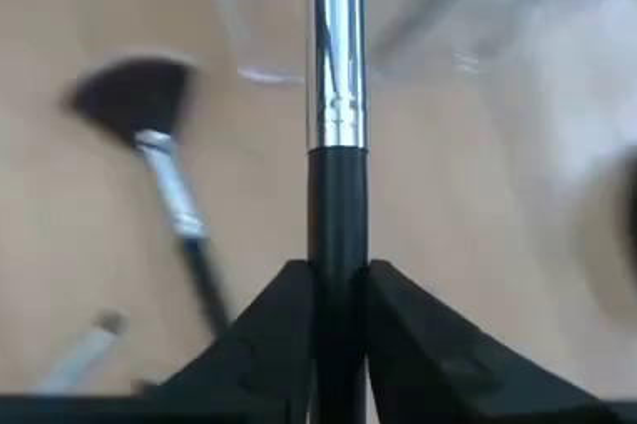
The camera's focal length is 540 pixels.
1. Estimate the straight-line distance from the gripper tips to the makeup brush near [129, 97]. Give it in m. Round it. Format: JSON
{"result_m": 0.13}
